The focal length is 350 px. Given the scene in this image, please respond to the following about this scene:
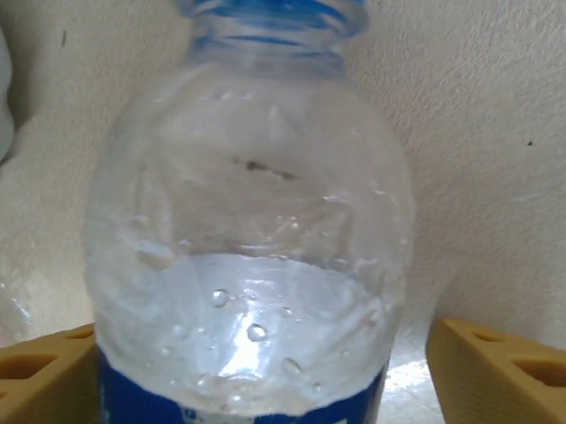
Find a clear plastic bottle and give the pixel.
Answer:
(252, 266)

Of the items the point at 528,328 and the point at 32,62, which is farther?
the point at 32,62

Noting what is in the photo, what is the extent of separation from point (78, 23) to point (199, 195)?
72 millimetres

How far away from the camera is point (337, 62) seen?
83 mm

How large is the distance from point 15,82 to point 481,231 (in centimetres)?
14.3

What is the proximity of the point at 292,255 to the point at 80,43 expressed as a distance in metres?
0.090

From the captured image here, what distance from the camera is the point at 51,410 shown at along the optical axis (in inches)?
2.44

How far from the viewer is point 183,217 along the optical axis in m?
0.069

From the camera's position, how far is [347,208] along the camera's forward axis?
78 millimetres

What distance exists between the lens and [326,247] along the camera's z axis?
71 millimetres

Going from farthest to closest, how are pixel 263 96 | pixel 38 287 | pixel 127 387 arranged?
pixel 38 287, pixel 263 96, pixel 127 387

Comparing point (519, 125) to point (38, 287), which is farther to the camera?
point (38, 287)

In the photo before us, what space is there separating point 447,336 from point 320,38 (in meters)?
0.077

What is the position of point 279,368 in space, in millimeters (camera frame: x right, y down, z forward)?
(0, 28, 60)

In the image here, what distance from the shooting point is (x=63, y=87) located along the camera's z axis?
4.17 inches

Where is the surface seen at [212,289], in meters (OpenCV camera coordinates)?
(-0.012, 0.014, 0.063)

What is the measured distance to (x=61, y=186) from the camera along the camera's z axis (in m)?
0.115

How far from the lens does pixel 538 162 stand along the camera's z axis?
77 mm
